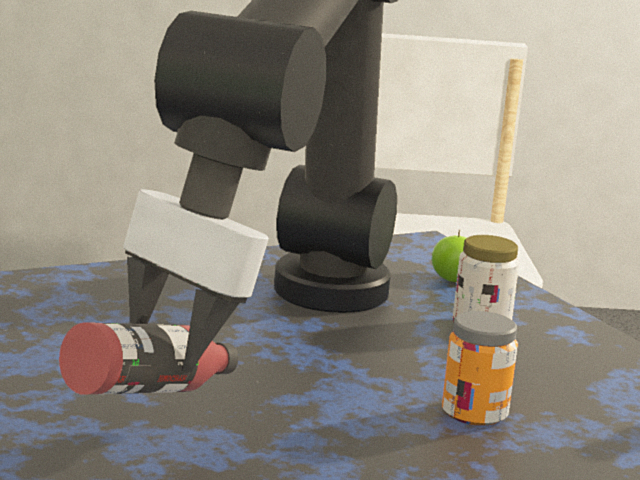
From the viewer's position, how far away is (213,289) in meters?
1.179

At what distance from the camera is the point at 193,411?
4.407 ft

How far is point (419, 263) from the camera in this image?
6.004 feet

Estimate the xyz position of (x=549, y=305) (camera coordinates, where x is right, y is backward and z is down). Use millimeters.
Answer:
(286, -1713, 82)

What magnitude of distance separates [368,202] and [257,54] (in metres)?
0.480

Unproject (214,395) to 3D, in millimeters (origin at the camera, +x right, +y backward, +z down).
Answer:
(-106, -1382, 156)

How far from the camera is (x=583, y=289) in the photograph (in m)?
3.871

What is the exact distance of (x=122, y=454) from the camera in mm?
1246

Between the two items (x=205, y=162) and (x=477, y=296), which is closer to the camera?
(x=205, y=162)

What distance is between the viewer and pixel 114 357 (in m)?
1.149

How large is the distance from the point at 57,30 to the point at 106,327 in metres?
2.543

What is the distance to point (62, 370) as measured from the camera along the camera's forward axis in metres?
1.177

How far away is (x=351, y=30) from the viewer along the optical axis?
1.525 m

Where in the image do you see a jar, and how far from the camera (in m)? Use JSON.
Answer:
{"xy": [480, 368], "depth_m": 1.338}

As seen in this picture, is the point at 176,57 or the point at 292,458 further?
the point at 292,458

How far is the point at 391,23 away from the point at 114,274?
2.059 metres

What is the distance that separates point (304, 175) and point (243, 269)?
47.9cm

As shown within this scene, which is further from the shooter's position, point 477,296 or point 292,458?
point 477,296
